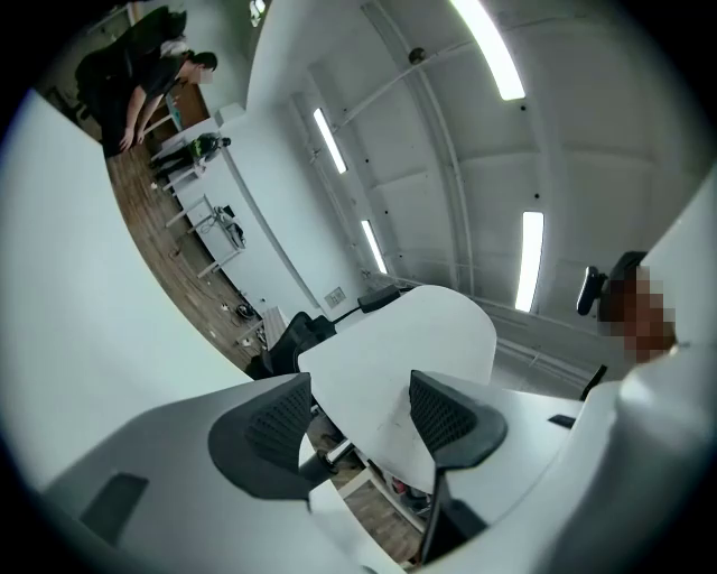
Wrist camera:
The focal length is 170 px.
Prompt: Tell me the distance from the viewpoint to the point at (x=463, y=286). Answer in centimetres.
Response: Its depth is about 286.0 centimetres.

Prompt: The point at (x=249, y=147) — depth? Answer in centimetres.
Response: I'd say 249.3 centimetres.

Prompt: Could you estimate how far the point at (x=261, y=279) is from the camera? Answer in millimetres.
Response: Close to 3444 millimetres.

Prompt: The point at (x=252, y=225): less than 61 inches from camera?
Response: no

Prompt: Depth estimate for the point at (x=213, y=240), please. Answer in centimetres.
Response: About 265.8 centimetres.

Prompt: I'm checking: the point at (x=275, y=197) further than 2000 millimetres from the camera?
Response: yes

